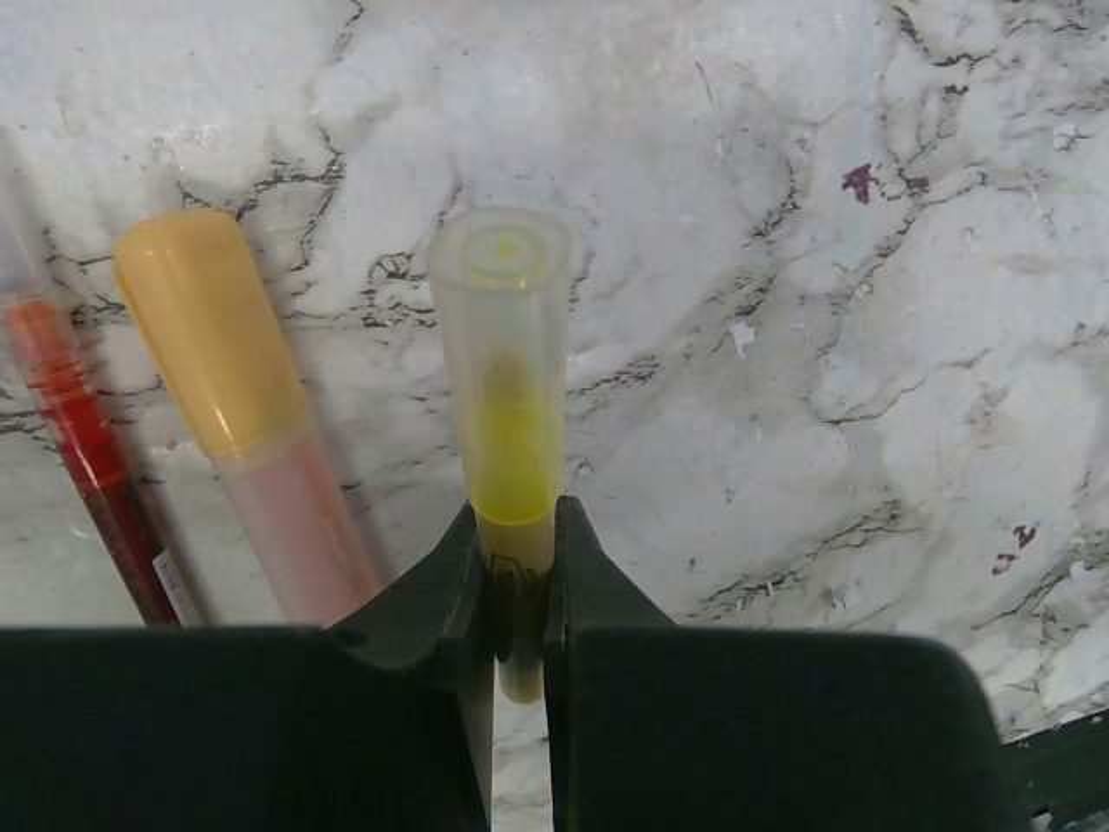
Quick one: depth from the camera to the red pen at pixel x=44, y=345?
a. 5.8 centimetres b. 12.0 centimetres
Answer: b.
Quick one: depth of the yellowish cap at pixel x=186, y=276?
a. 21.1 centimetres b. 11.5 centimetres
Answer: b.
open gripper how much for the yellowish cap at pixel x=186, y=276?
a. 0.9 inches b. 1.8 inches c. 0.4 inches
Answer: a.
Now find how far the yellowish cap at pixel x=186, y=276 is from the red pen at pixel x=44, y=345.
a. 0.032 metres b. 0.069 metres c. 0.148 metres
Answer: a.
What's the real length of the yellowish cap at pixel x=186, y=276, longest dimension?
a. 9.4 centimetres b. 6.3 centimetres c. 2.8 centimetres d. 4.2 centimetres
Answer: d.
